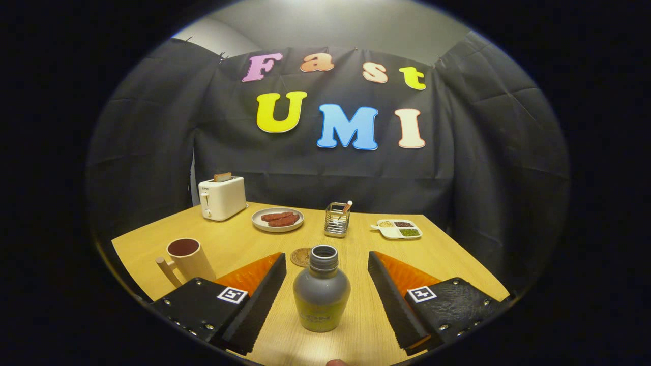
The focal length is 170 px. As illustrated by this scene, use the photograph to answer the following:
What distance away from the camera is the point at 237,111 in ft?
2.814

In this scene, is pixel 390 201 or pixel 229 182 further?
pixel 390 201

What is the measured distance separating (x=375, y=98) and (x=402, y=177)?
0.521m

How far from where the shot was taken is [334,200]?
2.828ft

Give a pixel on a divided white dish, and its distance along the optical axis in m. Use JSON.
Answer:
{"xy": [397, 229], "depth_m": 0.507}

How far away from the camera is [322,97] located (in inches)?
31.41

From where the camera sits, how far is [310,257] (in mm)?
133

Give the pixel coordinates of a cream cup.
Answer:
[189,258]

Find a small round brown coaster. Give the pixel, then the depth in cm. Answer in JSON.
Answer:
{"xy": [300, 256], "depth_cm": 37.7}

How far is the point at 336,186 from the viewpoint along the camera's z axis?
2.790 feet

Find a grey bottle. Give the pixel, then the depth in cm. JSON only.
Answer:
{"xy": [322, 290], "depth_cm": 12.4}

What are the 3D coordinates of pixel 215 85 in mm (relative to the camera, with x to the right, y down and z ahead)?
(-929, -975, 828)

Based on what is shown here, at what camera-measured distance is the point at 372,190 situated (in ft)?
2.712

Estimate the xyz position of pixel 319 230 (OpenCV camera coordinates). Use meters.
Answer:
(-0.035, 0.151, 0.529)

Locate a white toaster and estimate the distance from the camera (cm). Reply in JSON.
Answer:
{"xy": [223, 198], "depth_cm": 54.6}

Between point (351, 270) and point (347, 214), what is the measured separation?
0.196 meters

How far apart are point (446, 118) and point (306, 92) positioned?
0.822 meters

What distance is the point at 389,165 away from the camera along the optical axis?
31.20 inches

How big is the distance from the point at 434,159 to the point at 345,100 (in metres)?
0.593

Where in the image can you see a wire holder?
(336,220)

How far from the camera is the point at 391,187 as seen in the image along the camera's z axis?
2.631ft

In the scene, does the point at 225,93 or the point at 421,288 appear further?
the point at 225,93

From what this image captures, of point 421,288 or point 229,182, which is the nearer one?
point 421,288
